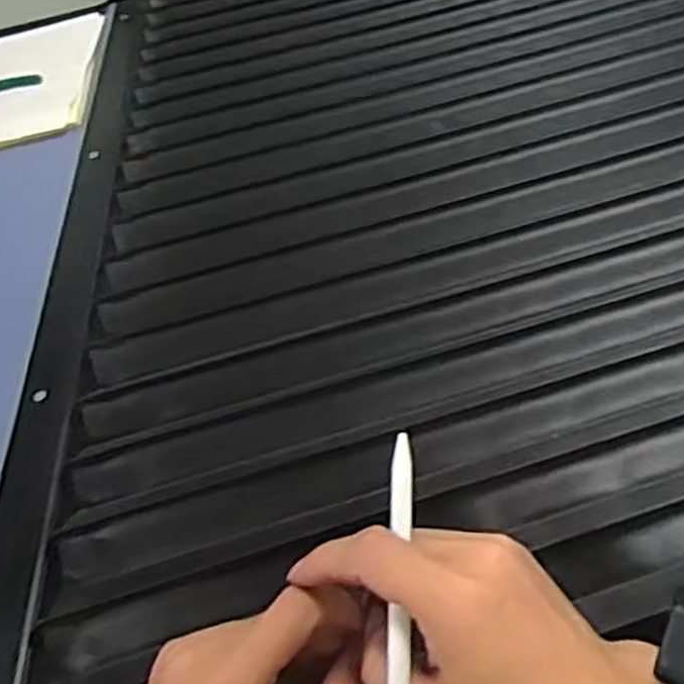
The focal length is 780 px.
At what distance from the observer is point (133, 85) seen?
0.860 m

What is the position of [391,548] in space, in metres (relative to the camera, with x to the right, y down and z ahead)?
(0.024, 0.080, 0.342)

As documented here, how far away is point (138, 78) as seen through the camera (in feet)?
2.839

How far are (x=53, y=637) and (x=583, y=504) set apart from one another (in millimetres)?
303

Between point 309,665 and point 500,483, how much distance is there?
144 mm

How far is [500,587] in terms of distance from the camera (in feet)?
1.079

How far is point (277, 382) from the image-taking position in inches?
22.35

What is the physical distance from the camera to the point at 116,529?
53.2 cm

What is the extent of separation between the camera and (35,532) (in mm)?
551

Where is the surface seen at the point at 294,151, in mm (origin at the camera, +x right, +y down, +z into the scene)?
(-40, -177, 715)

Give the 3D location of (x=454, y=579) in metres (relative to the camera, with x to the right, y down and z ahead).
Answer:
(0.047, 0.090, 0.327)

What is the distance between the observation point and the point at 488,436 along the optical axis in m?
0.500

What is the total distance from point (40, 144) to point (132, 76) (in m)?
0.123

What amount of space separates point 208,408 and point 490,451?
7.85 inches

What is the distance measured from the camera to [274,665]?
353mm

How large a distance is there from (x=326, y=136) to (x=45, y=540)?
1.252 ft

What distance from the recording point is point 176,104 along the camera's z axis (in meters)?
0.834
